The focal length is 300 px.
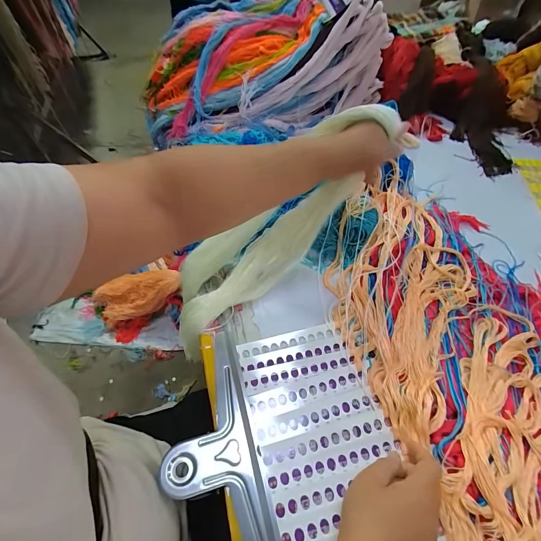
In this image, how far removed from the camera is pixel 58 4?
64.12 inches

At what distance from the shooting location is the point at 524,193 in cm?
60.7

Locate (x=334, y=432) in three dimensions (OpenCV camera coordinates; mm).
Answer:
(75, 192, 350)

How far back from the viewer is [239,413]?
1.196 feet

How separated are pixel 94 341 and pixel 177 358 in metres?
0.306

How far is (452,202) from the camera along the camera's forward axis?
59.6cm

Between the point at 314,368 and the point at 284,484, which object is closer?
the point at 284,484

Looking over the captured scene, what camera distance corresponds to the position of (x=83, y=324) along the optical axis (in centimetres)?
108.2

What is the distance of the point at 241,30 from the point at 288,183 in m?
0.573

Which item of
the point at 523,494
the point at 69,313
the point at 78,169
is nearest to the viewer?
the point at 78,169

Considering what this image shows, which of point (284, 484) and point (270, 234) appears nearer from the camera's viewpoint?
point (284, 484)

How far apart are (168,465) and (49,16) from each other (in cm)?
188.2

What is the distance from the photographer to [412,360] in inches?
14.88

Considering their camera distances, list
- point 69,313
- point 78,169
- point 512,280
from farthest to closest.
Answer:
point 69,313 > point 512,280 > point 78,169

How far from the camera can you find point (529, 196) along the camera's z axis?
0.601 meters

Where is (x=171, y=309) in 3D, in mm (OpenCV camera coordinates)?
(-352, 143, 1073)

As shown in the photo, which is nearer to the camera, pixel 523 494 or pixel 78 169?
pixel 78 169

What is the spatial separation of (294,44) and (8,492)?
0.875m

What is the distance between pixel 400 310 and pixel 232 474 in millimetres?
301

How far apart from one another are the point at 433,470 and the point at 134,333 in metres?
1.021

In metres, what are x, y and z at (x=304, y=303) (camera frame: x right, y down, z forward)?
(0.053, 0.052, 0.460)

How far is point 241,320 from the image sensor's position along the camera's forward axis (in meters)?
0.444

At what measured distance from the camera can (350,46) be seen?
67.8 centimetres
